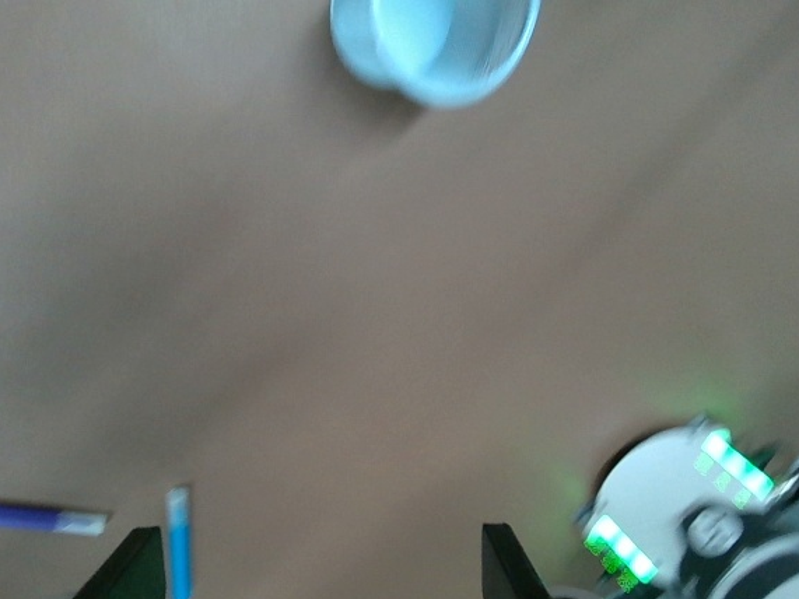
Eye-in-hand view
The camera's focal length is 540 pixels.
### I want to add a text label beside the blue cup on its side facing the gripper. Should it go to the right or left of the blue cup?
Left.

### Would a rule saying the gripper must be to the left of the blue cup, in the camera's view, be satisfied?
Yes.

